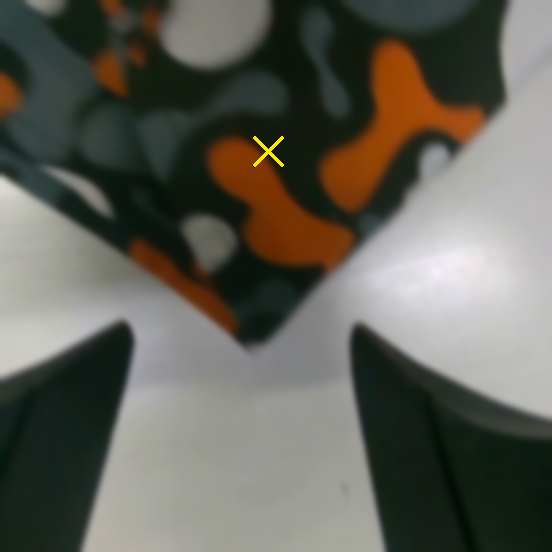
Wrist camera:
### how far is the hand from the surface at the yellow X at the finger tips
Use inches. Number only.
2.3

